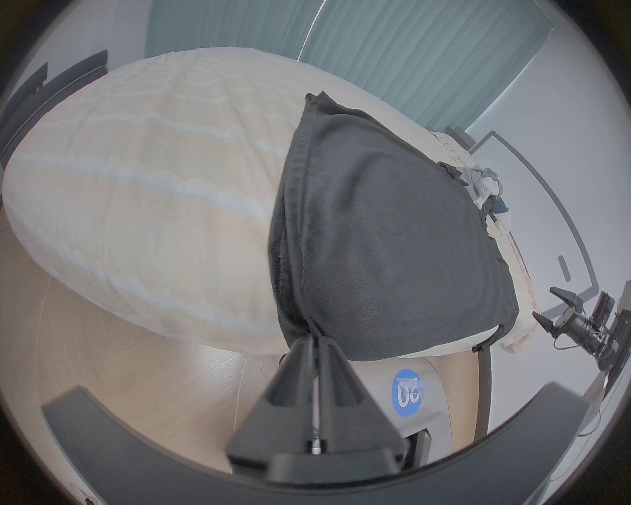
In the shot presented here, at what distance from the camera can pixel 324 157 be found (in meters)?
0.162

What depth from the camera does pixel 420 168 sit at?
0.277 m

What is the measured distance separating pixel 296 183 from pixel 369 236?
73 mm

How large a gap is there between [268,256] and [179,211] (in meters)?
0.063

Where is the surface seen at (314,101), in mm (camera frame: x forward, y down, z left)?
(231, -257, 0)

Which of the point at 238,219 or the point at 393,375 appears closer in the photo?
the point at 238,219

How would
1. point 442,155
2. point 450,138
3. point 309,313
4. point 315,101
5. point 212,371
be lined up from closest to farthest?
point 309,313 < point 315,101 < point 212,371 < point 442,155 < point 450,138

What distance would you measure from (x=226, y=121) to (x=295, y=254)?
0.163 metres

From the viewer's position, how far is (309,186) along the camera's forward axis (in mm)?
135

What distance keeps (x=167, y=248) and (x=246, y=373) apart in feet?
1.508

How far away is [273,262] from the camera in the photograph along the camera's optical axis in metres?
0.101

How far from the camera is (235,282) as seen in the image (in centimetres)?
9.0

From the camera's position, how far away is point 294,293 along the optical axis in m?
0.097

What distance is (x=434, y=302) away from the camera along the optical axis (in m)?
0.137

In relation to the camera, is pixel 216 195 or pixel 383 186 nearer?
pixel 216 195

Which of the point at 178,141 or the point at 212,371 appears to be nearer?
the point at 178,141

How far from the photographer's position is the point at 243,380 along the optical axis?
370mm

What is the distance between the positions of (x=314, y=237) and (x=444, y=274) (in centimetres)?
15.4

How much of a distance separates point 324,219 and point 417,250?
0.348 feet

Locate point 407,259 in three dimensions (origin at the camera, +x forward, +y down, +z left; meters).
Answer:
(0.146, 0.007, -0.086)

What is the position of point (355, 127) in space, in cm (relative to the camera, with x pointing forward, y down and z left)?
(23.5, -20.3, -6.6)

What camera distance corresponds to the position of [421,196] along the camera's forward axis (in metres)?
0.220

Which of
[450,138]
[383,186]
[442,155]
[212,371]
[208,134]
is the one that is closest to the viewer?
[208,134]
